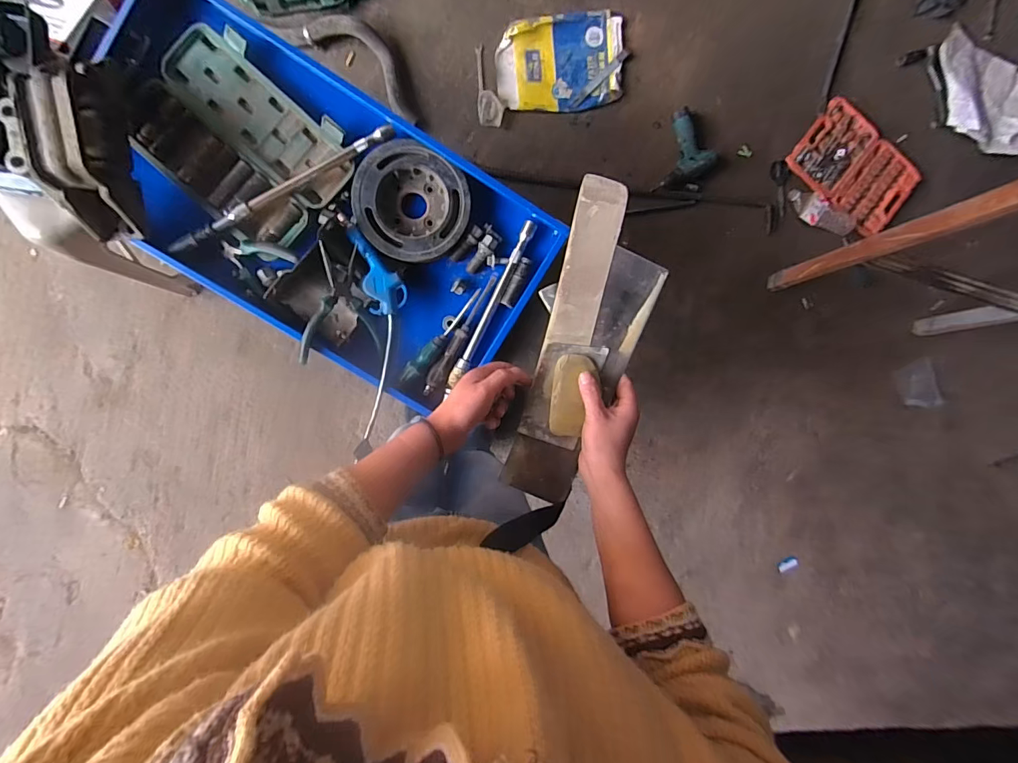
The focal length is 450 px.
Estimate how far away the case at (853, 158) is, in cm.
121.6
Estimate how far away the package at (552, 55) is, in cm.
127.9
